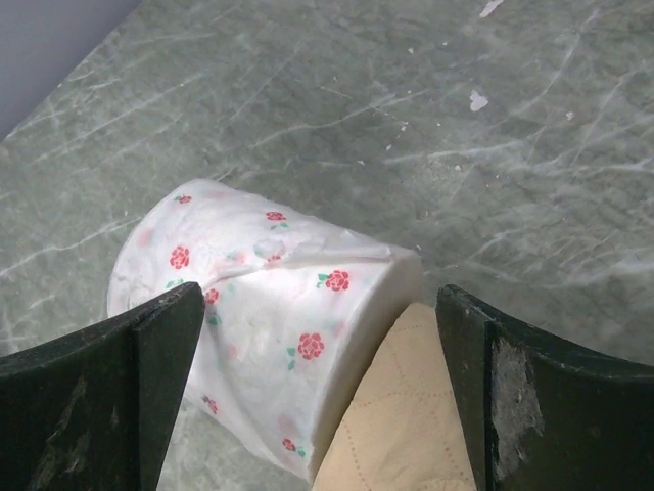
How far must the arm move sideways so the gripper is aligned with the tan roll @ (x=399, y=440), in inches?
Right 0.9 inches.
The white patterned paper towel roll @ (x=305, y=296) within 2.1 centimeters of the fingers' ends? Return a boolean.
True
